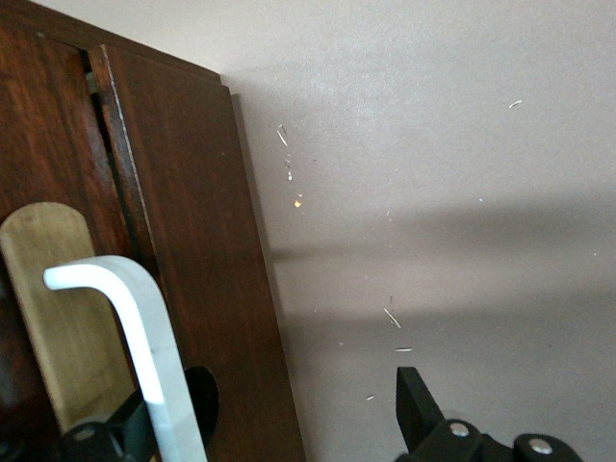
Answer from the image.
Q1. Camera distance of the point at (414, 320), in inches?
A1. 9.8 in.

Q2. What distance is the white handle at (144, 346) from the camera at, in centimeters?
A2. 11.5 cm.

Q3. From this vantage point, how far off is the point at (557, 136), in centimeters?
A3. 20.2 cm.

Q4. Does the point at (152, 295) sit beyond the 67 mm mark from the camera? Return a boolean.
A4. True

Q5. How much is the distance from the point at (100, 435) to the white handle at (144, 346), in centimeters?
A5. 2.6 cm.

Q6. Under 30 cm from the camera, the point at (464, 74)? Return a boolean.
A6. True

